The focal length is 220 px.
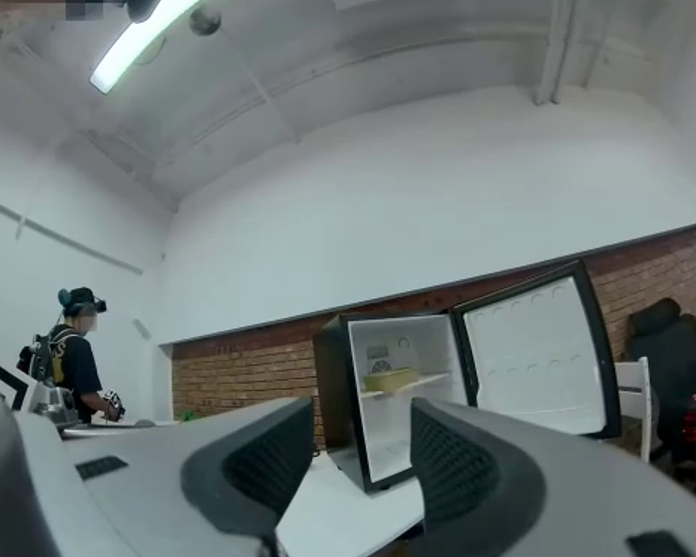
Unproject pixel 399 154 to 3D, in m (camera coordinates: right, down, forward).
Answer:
(0.357, -0.889, 1.481)

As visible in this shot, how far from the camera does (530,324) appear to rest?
49.0 centimetres

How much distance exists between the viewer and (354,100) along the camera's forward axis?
166.1 cm

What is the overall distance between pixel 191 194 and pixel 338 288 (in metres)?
2.297

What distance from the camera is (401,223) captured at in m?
1.313

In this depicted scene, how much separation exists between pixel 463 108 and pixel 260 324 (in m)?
2.262

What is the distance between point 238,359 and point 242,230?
3.335ft

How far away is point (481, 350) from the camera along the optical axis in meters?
0.601

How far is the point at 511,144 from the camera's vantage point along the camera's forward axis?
122.5 centimetres

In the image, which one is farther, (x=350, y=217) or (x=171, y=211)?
(x=171, y=211)

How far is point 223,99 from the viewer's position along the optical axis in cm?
156.0

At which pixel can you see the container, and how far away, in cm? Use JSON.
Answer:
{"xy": [390, 383], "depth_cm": 58.9}

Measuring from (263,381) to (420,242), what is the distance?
137.9 centimetres

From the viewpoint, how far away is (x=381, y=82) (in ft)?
4.994

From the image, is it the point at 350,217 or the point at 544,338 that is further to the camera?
the point at 350,217

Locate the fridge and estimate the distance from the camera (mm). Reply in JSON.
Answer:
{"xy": [338, 391], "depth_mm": 589}

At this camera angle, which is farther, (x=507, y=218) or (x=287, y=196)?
(x=287, y=196)

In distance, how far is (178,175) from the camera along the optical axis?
2082 mm

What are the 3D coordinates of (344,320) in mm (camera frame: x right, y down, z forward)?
(-10, 110, 586)
